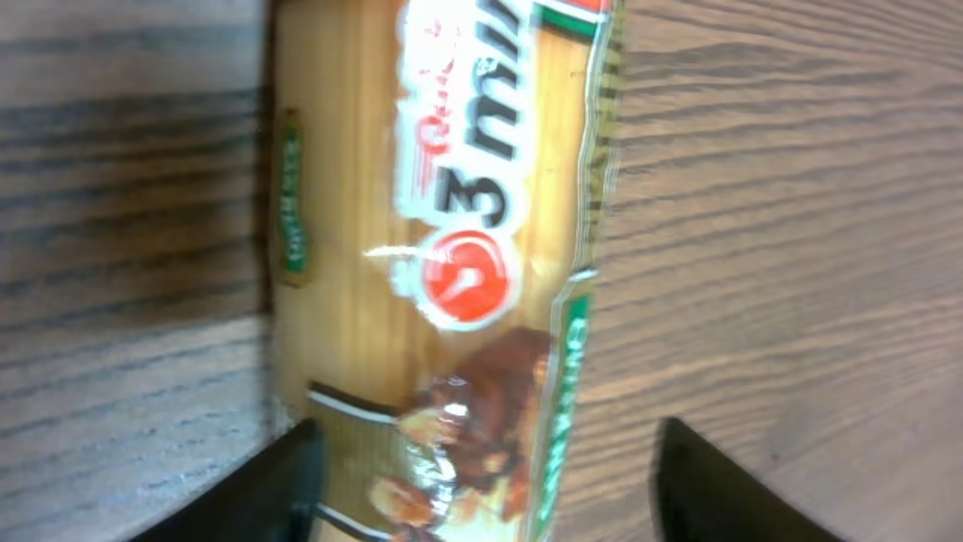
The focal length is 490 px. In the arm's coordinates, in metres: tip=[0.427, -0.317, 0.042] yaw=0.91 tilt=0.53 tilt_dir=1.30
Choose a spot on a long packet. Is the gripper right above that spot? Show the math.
Long packet: at (446, 175)
Going straight down, the gripper lands at: (478, 445)
Gap right in the image ~ -0.006 m
Gap up in the image ~ 0.051 m
Image right, in the arm's axes = (cos(yaw), sin(yaw)) = (cos(0.91), sin(0.91)) = (0.614, 0.790)
Image up, in the arm's axes = (-sin(yaw), cos(yaw)) = (-0.790, 0.614)
Move = gap right * image right + gap up * image up = -0.006 * (0.614, 0.790) + 0.051 * (-0.790, 0.614) = (-0.044, 0.027) m
Goal = tip + move = (0.427, -0.317) + (-0.044, 0.027) = (0.383, -0.290) m
Length of the move = sqrt((-0.044)**2 + 0.027**2) = 0.052 m
Lined up (within 0.02 m)? 0.052 >= 0.02, so no
